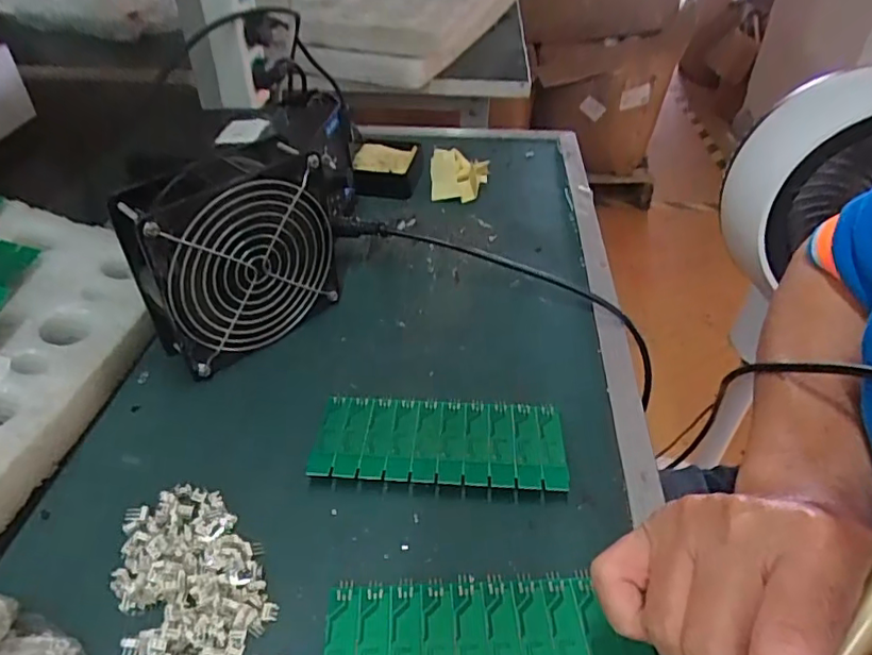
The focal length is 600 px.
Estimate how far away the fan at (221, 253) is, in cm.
38.1
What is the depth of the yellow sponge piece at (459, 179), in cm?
56.9
